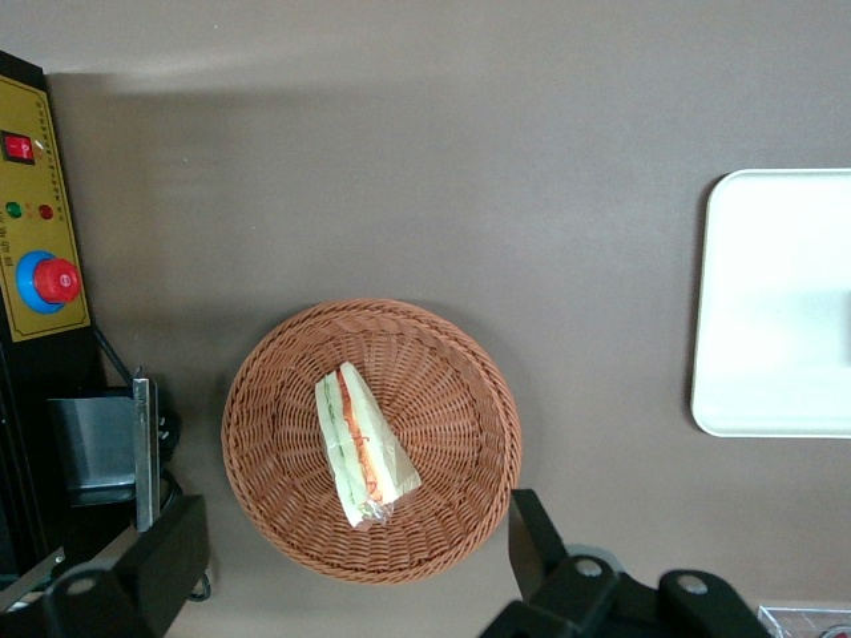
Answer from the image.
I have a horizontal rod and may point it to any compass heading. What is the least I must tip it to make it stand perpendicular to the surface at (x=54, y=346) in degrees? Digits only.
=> 3
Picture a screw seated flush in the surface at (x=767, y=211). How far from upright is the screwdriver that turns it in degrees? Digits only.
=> 1
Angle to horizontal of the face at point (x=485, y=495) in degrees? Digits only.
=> 61
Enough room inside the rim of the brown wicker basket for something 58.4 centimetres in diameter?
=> no
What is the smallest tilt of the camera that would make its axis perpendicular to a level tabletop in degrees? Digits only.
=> 10
